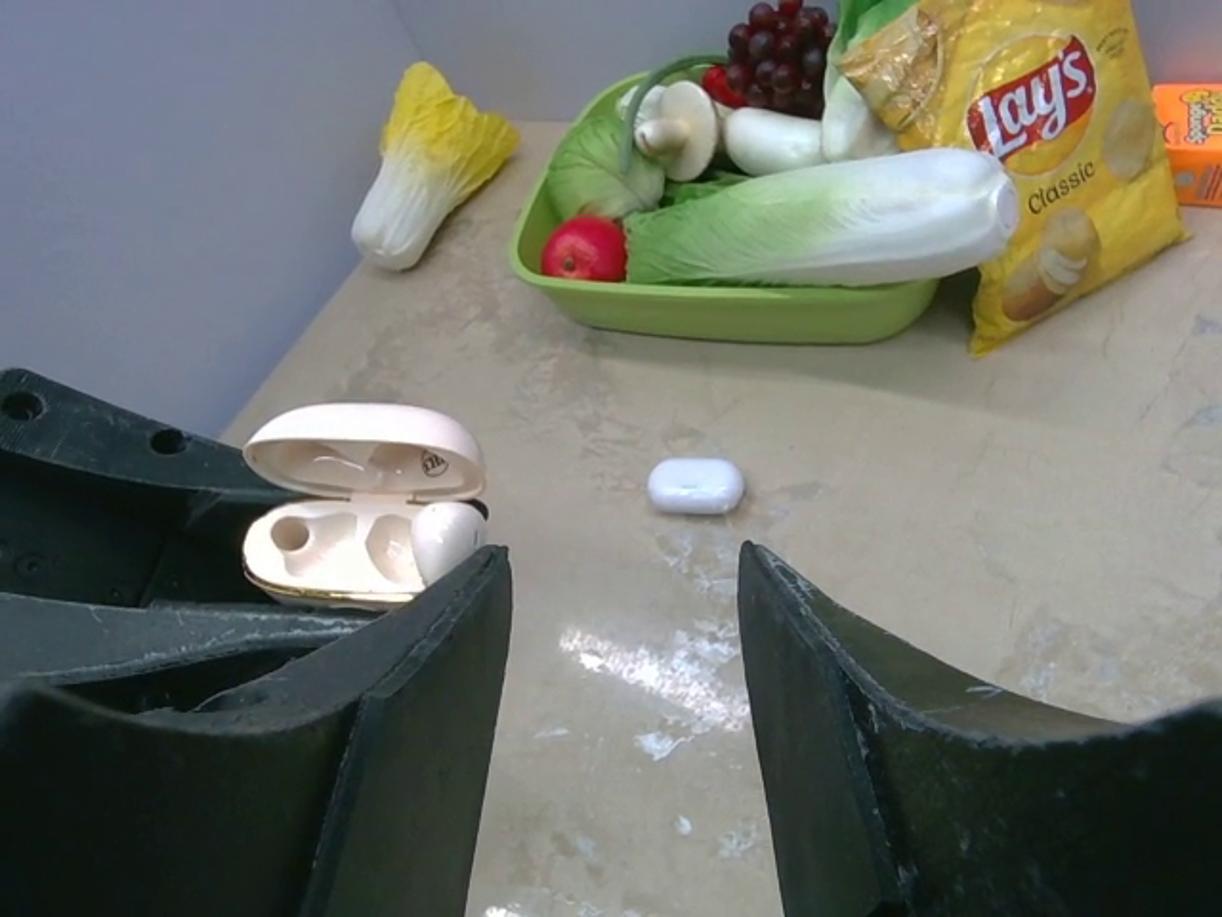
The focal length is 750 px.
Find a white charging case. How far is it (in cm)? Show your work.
Position in the image: (392, 469)
Edge pixels: (363, 404), (363, 606)
Apparent span = 606 - 404 = 202 px
Real span ~ 4.2 cm
Distance = focal length * real span / apparent span = 750 * 4.2 / 202 = 15.6 cm
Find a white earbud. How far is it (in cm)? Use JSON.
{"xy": [447, 530], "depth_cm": 15.0}
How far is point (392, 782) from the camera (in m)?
0.077
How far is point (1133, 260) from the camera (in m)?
0.498
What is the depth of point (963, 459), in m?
0.481
